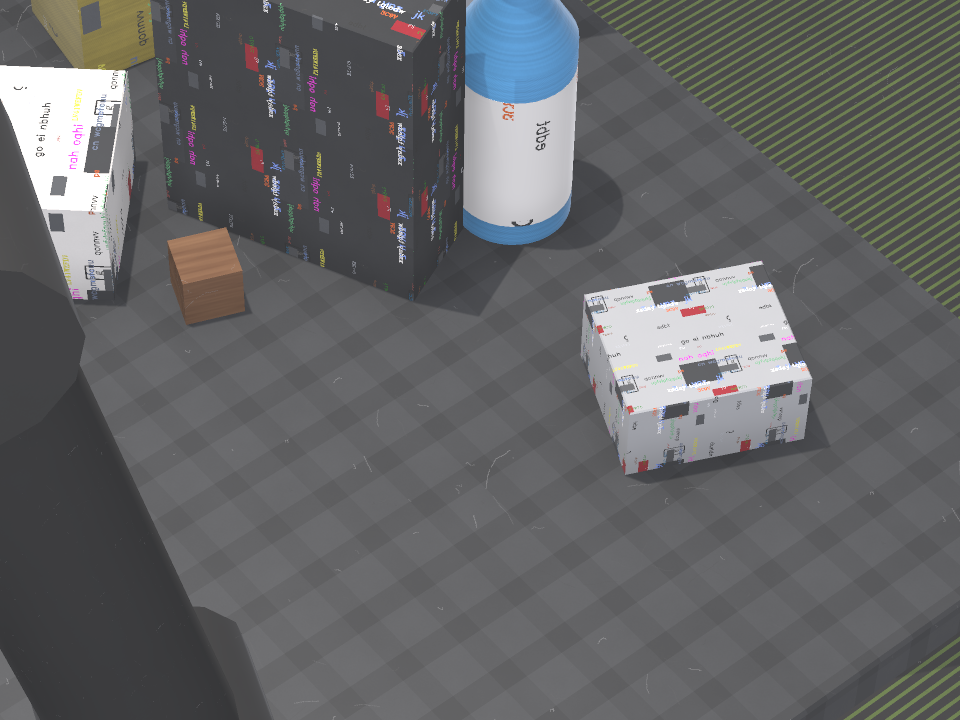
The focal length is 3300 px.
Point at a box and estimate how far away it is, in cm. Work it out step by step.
Location: (694, 367)
Opposite edges: (593, 386), (798, 346)
Span in pixels = √((798 - 593)² + (386 - 346)²) = 209 px
Real span ≈ 11.2 cm
Depth = focal length · real span / span in pixels = 3300 · 11.2 / 209 = 176.8 cm
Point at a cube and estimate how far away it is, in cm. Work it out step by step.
Location: (206, 275)
Opposite edges: (196, 234), (216, 317)
Span in pixels = √((216 - 196)² + (317 - 234)²) = 85 px
Real span ≈ 4.6 cm
Depth = focal length · real span / span in pixels = 3300 · 4.6 / 85 = 178.6 cm
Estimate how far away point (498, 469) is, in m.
1.732
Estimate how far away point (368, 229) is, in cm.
177.8
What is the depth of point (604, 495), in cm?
172.1
